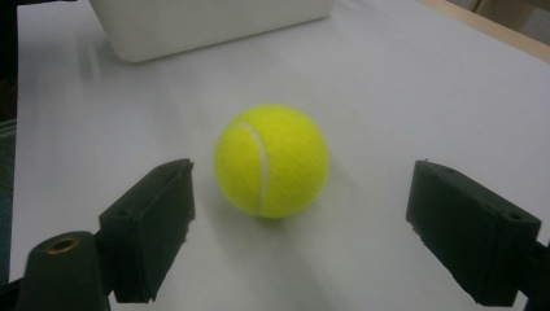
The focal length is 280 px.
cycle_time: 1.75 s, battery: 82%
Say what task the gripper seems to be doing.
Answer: Reaching to grasp a ball
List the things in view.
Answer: Tennis ball, two dark gripper jaws, pale tabletop, part of a whitish container
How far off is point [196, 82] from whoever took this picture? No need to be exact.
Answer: 27 cm
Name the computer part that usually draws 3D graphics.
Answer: The GPU (graphics card)
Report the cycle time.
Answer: The cycle time is 1.75 s.
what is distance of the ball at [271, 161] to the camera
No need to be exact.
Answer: 14 cm
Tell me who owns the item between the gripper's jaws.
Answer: Can't tell from the photo
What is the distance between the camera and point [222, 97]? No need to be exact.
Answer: 26 cm
